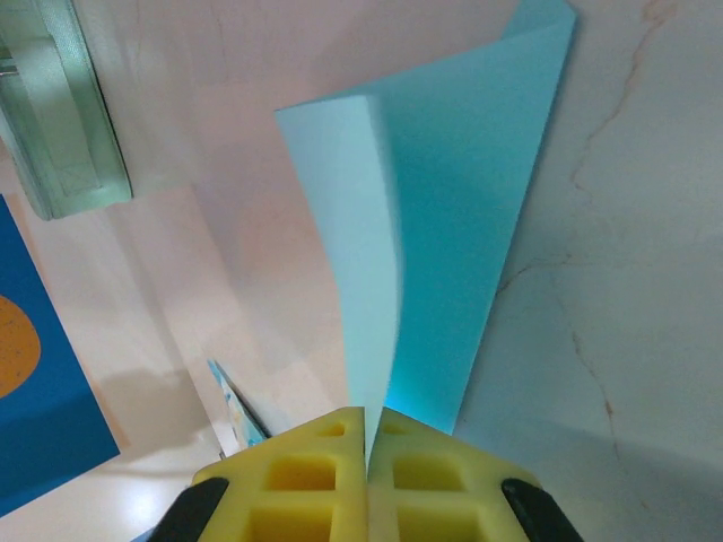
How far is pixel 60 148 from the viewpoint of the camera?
42.4 centimetres

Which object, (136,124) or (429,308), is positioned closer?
(429,308)

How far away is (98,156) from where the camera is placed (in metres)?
0.450

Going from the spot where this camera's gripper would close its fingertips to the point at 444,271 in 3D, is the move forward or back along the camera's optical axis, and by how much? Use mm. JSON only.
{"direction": "forward", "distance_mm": 22}

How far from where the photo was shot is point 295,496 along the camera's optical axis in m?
0.061

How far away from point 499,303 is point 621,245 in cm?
3.5

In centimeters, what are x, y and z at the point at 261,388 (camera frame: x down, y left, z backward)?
(9.1, 7.5, -34.1)

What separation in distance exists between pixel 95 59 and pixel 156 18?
221 millimetres

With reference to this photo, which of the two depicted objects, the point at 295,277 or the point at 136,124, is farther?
the point at 136,124

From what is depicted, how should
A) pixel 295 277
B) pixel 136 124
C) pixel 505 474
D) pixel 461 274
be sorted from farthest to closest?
pixel 136 124
pixel 295 277
pixel 461 274
pixel 505 474

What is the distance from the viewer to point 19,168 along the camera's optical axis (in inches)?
16.30

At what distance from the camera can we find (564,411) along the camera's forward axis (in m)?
0.106

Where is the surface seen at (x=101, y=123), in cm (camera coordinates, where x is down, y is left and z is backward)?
(-14.7, 25.8, -43.9)

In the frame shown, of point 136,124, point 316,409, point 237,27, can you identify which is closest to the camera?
point 237,27

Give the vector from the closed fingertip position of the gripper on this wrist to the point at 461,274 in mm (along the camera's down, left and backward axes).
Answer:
(-33, -24, -18)

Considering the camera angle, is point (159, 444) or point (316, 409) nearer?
point (316, 409)

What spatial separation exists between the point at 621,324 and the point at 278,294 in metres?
0.175

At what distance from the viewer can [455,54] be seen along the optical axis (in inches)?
3.69

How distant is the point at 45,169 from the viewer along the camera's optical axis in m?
0.424

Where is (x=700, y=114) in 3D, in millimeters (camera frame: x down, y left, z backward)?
(-23, -50, -64)

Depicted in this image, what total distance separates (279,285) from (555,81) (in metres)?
0.172

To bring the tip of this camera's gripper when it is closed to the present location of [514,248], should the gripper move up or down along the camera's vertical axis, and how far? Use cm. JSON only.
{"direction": "up", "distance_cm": 3.9}

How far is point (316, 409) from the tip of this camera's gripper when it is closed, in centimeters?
16.7

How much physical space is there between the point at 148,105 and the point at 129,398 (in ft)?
1.676

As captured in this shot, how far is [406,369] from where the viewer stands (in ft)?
0.464

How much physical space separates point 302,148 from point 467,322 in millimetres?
85

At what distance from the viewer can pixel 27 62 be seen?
1.252 feet
